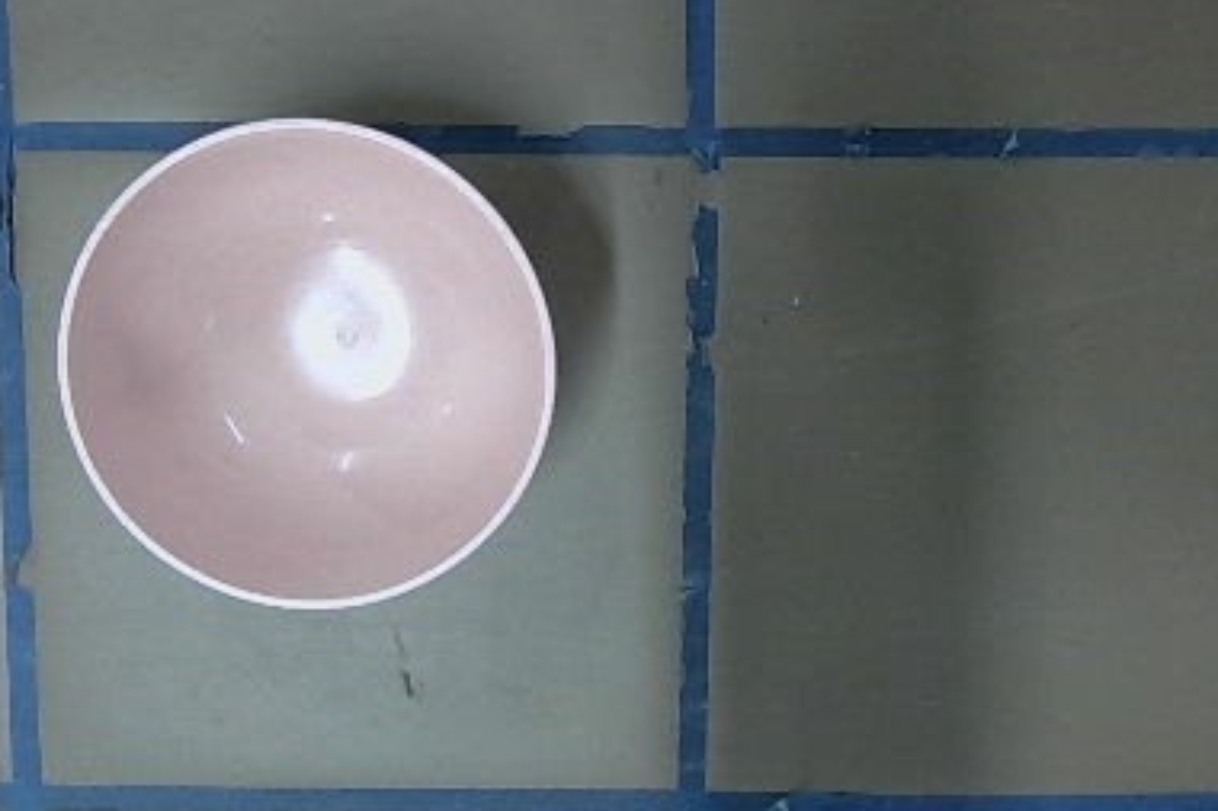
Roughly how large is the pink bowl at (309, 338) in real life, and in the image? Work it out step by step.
True size ≈ 15.2 cm
Edges: (59, 363), (552, 363)
Size in the image = 552 - 59 = 493 px
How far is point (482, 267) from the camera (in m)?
0.486
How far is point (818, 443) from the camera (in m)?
0.520
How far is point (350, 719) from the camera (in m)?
0.534
